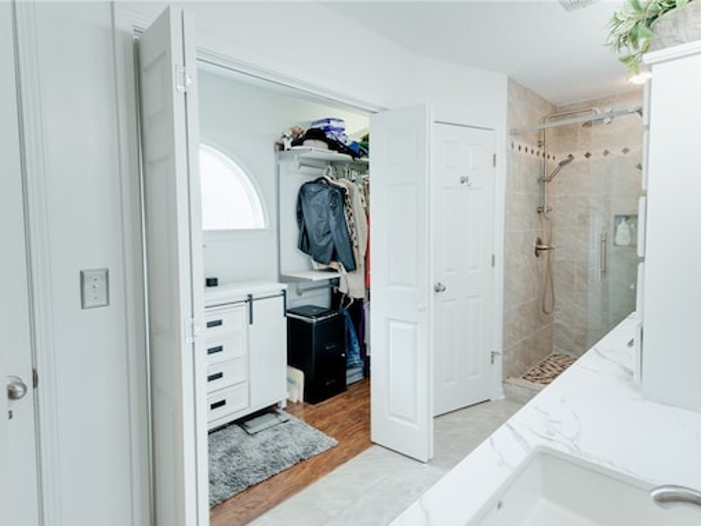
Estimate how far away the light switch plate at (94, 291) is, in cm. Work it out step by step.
Edges: (94, 268), (94, 308)
Real size ~ 12.3 cm
Size in the image = 308 - 268 = 40 px
Focal length ~ 450 px
Distance = focal length * real size / size in the image = 450 * 12.3 / 40 = 138.4 cm
